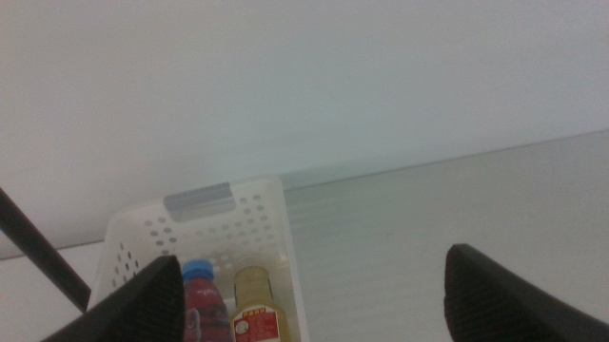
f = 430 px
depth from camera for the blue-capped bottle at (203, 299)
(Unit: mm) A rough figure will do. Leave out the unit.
406
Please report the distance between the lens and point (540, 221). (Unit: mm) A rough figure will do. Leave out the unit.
522
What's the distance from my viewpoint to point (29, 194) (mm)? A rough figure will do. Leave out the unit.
616
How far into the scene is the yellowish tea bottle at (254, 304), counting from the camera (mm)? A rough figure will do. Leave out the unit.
440
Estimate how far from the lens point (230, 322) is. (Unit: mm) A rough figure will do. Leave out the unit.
430
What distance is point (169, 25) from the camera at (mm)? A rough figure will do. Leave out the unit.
470
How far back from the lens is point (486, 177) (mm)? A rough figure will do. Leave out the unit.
594
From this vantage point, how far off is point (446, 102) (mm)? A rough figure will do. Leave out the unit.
566
